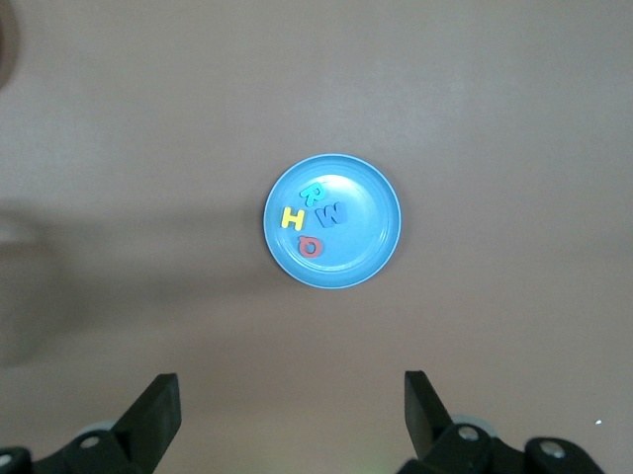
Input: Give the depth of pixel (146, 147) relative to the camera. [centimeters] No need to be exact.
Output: 55 cm
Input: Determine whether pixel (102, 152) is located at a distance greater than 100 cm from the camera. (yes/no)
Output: no
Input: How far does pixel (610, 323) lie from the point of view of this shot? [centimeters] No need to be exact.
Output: 61 cm
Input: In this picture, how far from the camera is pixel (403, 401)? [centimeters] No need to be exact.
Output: 63 cm
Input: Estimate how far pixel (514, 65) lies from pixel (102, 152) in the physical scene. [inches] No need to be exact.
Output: 24 in
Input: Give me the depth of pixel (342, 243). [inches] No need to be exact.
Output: 23 in
